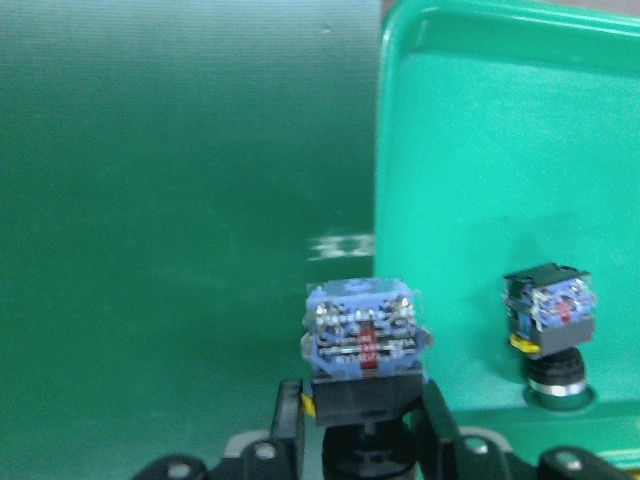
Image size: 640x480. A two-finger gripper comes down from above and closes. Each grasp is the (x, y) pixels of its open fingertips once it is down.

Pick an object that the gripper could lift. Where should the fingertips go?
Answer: [[472, 329], [601, 310]]

